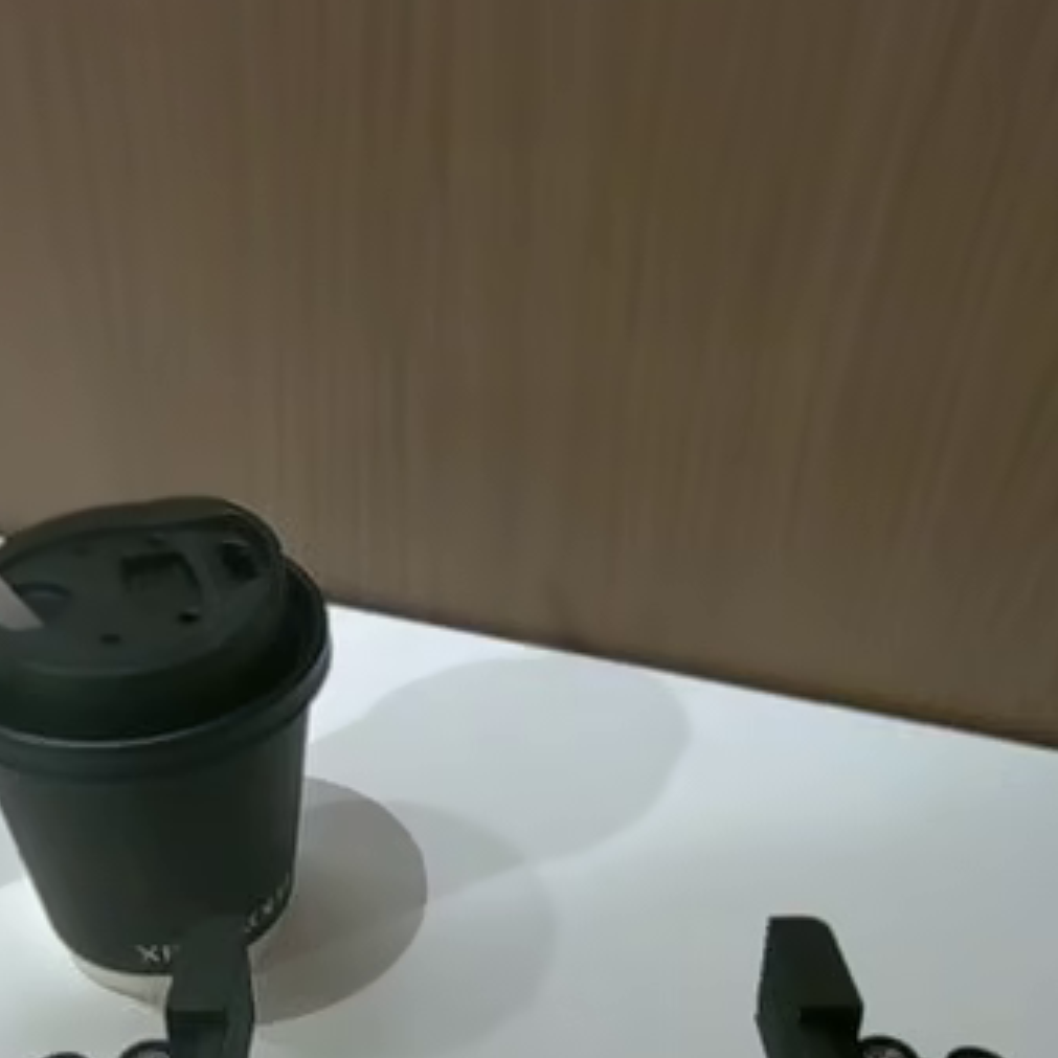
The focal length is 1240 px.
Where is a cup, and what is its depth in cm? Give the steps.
Pixel: (149, 798)
Edges: (0, 810), (327, 635)
Span in pixels = sqrt((327 - 0)^2 + (810 - 635)^2) = 371 px
Real span: about 8.1 cm
Depth = focal length * real span / span in pixels = 1240 * 8.1 / 371 = 27.1 cm
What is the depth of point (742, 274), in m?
0.347
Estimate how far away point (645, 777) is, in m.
0.404
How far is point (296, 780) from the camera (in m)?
0.296
